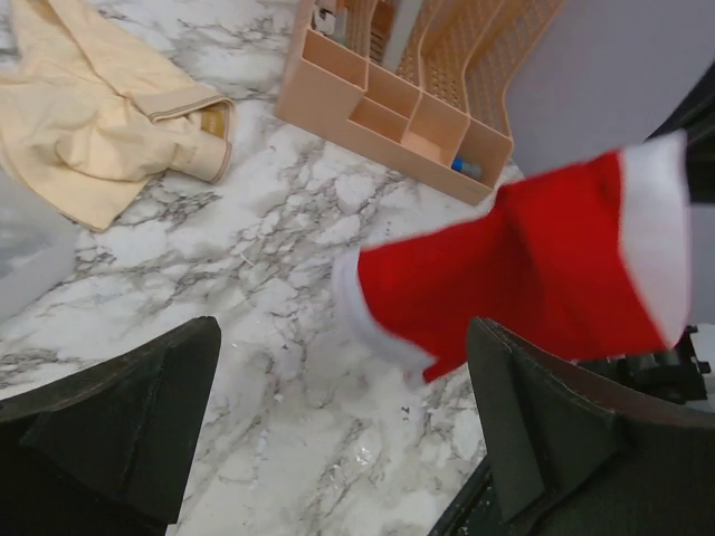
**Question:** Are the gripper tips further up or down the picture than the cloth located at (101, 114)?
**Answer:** down

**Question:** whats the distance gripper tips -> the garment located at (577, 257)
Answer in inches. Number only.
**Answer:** 4.5

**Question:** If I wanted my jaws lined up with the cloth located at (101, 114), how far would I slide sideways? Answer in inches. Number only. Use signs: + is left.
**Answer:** 9.6

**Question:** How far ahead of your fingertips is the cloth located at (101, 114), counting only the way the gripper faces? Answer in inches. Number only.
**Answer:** 11.9

